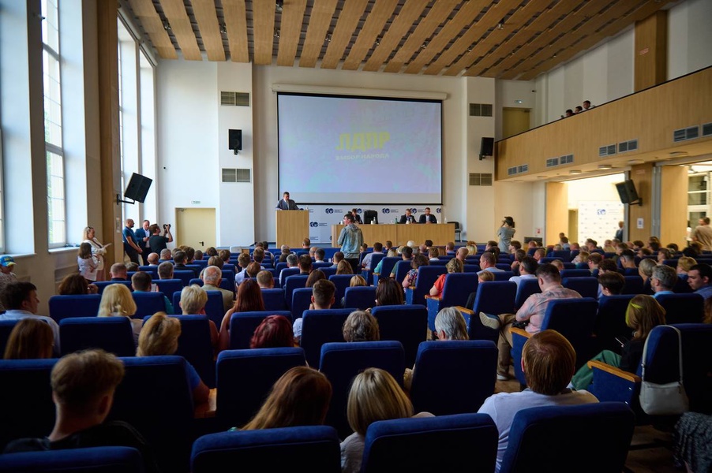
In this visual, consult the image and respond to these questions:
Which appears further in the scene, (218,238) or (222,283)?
(218,238)

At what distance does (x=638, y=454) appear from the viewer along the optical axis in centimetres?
270

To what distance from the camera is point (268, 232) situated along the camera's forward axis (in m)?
14.7

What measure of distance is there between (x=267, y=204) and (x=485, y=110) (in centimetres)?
853

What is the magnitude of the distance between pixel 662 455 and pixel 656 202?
10.6 m

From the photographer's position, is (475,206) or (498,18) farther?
(475,206)

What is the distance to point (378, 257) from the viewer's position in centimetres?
785

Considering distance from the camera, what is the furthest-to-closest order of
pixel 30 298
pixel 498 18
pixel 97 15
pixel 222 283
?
pixel 498 18
pixel 97 15
pixel 222 283
pixel 30 298

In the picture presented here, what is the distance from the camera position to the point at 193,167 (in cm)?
1422

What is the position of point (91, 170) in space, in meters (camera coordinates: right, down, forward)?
(-4.92, -1.22, 8.21)

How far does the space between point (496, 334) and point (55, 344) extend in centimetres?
384

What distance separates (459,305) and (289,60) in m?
11.5

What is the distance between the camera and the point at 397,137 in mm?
15281

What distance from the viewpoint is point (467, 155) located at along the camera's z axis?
1581cm

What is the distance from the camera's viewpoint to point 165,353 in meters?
2.25

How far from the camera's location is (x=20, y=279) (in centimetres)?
570

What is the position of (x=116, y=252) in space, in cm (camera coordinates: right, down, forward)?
(-482, 33, 889)

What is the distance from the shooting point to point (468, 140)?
51.8 ft

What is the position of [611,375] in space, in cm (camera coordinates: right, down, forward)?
(154, 84, 266)

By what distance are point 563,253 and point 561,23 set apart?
7043mm

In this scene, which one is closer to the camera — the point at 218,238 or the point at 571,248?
the point at 571,248

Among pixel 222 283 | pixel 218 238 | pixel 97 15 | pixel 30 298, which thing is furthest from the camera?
pixel 218 238

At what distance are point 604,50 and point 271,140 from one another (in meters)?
10.7
